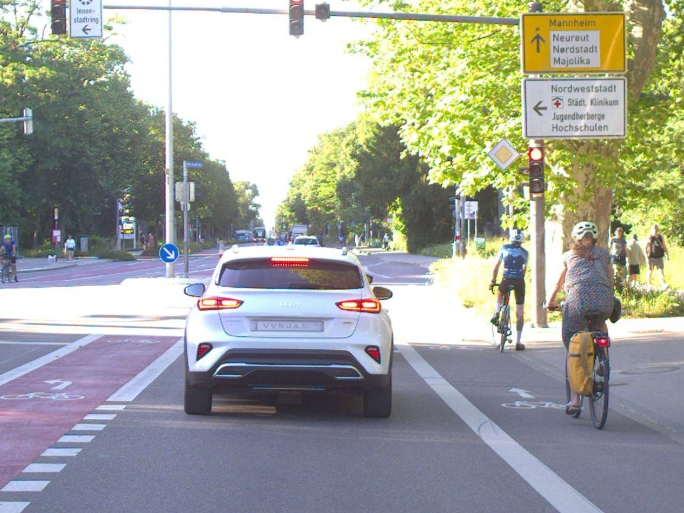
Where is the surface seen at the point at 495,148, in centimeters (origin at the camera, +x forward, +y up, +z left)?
(4012, 213, -303)

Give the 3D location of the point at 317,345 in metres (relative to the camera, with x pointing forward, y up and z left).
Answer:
(16.89, -0.74, 0.21)

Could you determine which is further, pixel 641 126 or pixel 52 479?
pixel 641 126

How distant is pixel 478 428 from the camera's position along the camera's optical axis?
55.7ft

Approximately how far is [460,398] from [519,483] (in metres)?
7.22

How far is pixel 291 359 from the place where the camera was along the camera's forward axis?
16.9 meters

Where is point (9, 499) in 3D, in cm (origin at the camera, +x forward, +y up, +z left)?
(1168, -140, 192)

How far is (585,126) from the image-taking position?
115 ft

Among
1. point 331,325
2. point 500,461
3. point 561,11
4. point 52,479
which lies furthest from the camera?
point 561,11

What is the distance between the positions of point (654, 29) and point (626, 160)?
8.27 feet

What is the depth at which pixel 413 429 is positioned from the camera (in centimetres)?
1677

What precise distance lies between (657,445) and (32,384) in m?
7.49

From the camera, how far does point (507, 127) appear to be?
3672cm

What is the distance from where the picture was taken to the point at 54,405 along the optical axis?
18.4m

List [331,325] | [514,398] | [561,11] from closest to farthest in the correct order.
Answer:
1. [331,325]
2. [514,398]
3. [561,11]

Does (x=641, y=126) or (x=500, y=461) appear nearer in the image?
(x=500, y=461)

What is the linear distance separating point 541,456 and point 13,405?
18.8 feet

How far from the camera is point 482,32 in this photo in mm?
39008

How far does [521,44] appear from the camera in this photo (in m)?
39.2

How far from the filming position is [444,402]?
1974 centimetres

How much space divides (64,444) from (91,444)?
22 centimetres

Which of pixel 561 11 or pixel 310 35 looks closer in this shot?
pixel 310 35

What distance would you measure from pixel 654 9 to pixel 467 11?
136 inches
